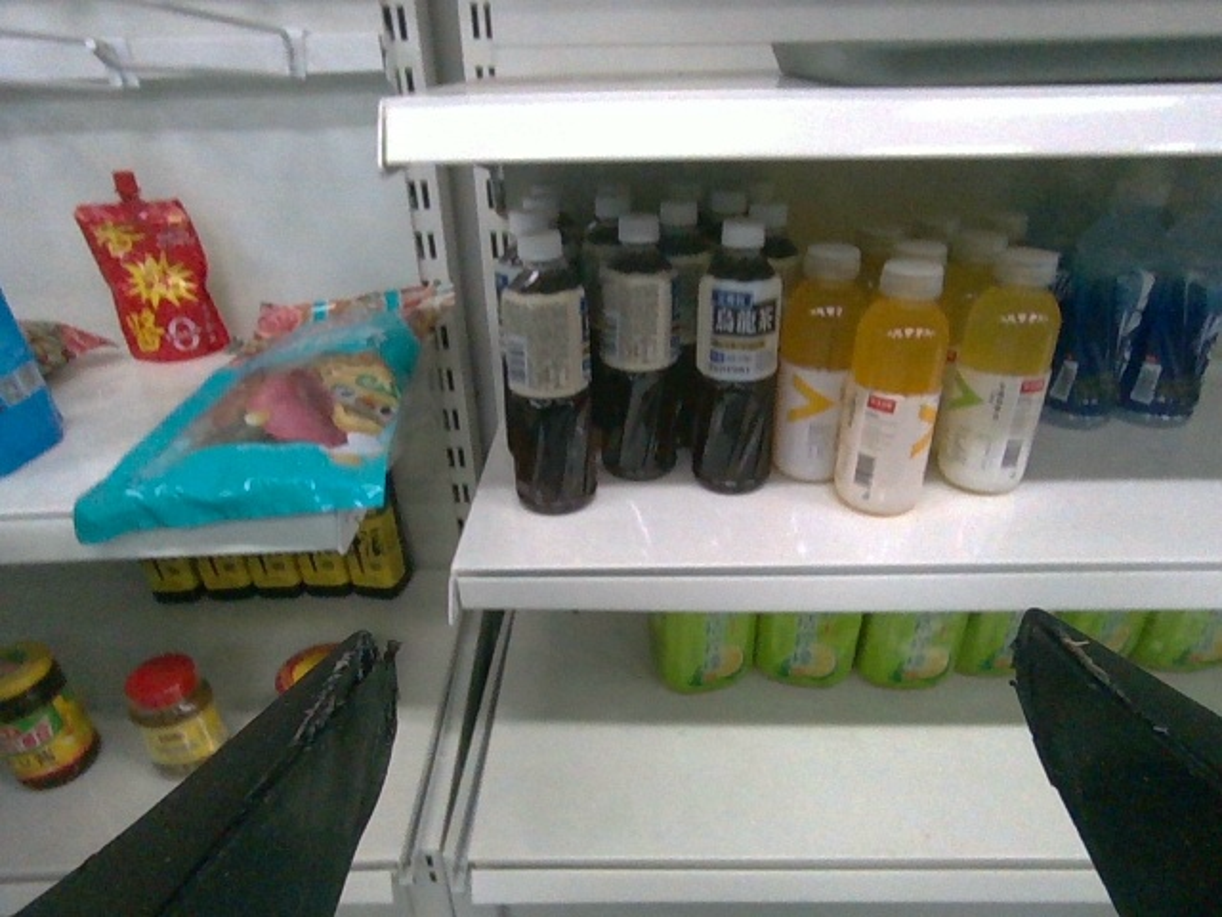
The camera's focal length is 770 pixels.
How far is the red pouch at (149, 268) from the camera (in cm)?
71.6
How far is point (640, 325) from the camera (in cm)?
58.5
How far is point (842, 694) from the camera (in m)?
0.782
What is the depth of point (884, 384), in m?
0.543
